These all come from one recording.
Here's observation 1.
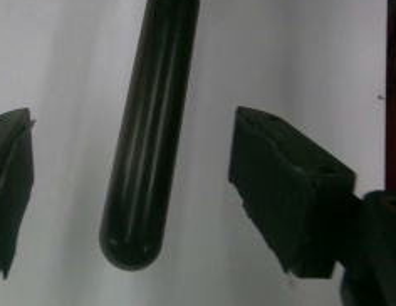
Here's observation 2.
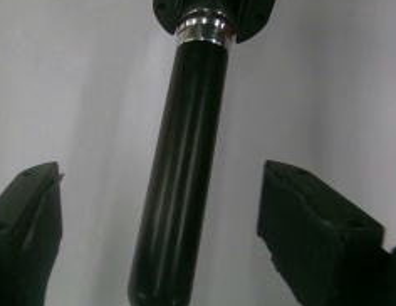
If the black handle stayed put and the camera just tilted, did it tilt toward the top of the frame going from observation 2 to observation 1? no
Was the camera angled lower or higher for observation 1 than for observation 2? lower
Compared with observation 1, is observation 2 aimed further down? no
